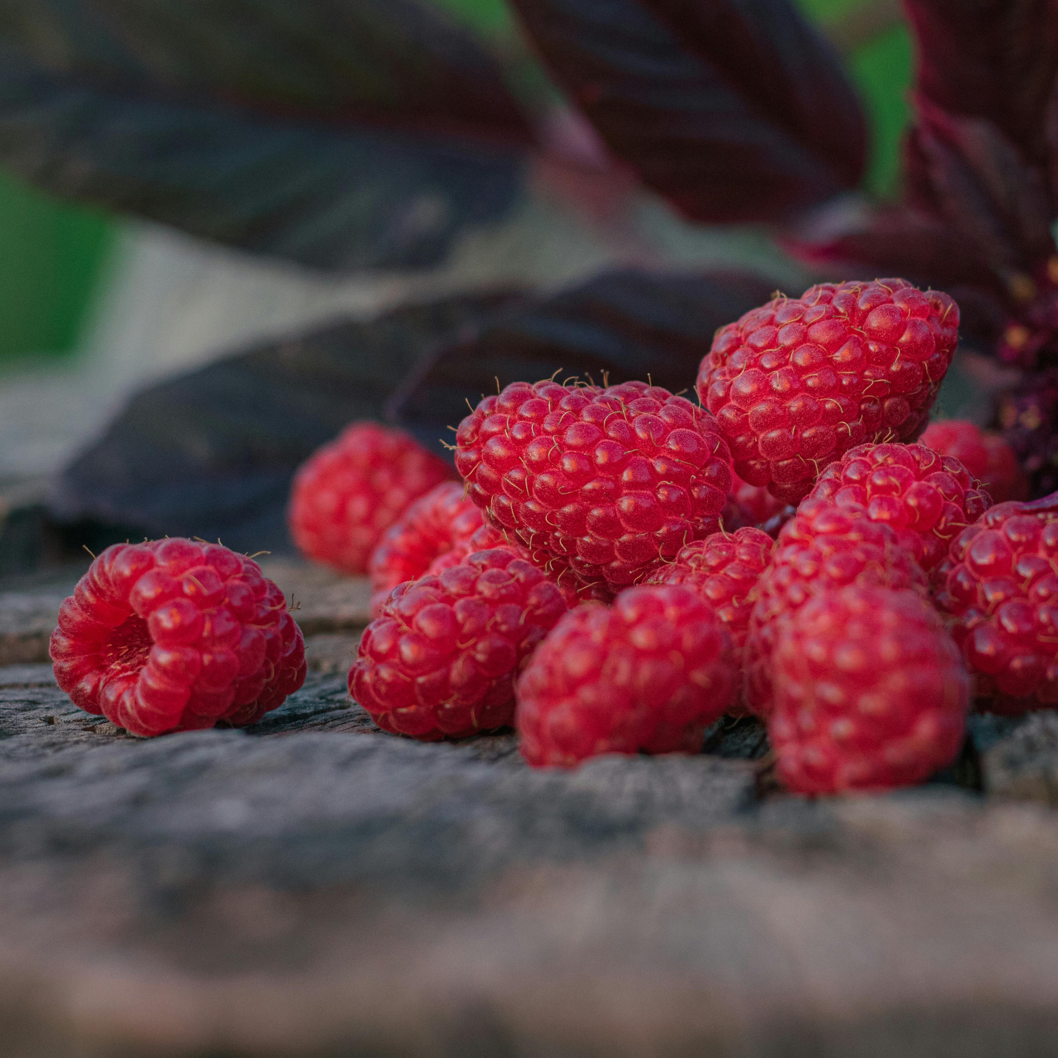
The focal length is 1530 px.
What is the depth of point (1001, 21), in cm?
18.7
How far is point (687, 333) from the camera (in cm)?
18.4
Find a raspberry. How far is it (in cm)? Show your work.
Pixel: (594, 475)
Opposite edges: (458, 452), (724, 497)
Size in pixels = sqrt((724 - 458)^2 + (497 - 452)^2) = 270 px
Actual size ≈ 2.3 cm
Depth = focal length * actual size / size in pixels = 1530 * 2.3 / 270 = 13.0 cm
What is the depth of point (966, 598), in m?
0.124
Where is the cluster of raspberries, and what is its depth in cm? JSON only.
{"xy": [720, 565], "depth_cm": 12.8}
